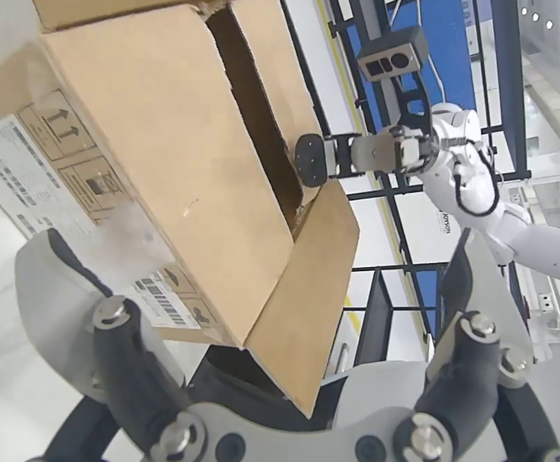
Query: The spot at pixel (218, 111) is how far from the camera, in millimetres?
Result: 253 mm
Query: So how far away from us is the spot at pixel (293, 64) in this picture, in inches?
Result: 15.2 in
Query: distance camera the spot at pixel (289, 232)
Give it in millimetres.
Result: 336 mm
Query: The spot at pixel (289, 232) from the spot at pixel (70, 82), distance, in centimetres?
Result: 22.2 cm
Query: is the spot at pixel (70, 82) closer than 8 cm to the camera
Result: no
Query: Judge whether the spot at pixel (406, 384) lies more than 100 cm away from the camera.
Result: no
